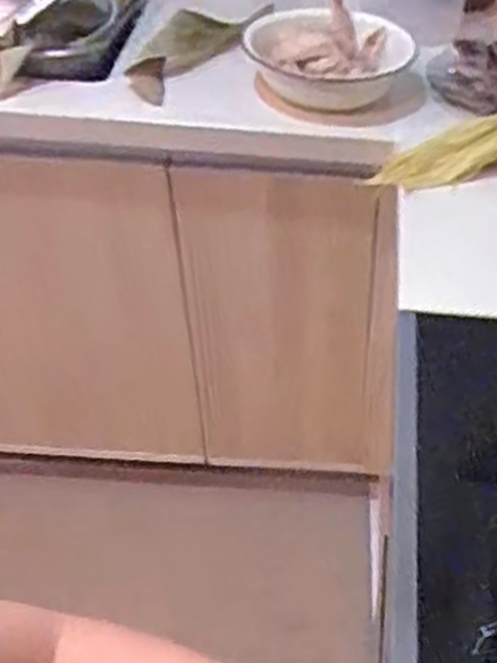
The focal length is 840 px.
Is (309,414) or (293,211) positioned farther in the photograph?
(309,414)

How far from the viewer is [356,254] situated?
138.6cm

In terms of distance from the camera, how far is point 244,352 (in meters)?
1.61

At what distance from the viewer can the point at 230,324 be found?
5.133 feet

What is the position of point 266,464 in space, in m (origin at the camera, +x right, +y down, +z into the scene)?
(0.036, 0.277, 1.724)

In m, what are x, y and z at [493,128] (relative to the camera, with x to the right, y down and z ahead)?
(0.309, -0.249, 1.082)

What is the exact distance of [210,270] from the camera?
1471mm

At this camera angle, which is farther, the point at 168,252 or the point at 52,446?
the point at 52,446

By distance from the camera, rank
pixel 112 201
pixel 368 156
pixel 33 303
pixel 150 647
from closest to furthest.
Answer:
1. pixel 150 647
2. pixel 368 156
3. pixel 112 201
4. pixel 33 303

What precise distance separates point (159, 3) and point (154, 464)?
840 millimetres

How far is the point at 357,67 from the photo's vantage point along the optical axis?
48.15 inches

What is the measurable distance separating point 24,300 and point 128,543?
1.963ft

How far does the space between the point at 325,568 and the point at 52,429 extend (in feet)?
2.09

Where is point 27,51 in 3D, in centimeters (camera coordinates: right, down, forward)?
(-29.2, -36.9, 128.4)

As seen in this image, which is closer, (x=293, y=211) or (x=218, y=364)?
(x=293, y=211)

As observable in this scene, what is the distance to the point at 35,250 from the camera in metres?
1.49

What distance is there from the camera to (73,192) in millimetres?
1367

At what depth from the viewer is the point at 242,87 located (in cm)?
124.4

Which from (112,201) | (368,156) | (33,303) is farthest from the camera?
(33,303)

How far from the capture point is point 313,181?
4.189 feet

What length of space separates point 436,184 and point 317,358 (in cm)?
56.1

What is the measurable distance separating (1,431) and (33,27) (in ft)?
2.54

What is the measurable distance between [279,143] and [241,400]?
2.019 ft
